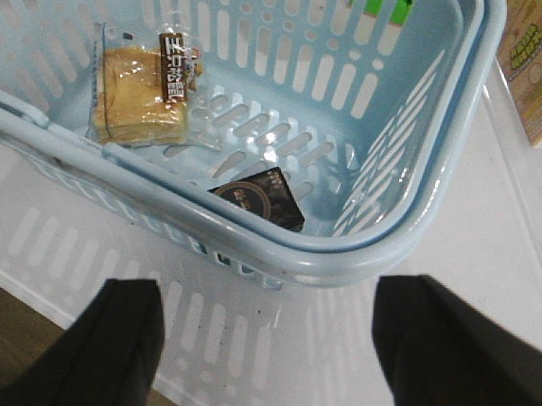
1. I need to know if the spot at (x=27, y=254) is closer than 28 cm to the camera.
No.
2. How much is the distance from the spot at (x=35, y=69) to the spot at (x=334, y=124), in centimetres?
25.3 cm.
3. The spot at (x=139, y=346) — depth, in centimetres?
9.4 cm.
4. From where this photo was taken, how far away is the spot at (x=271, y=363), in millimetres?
350 mm.
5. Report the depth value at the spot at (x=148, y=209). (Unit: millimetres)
200 mm.
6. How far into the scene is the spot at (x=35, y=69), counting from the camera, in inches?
14.1 in.
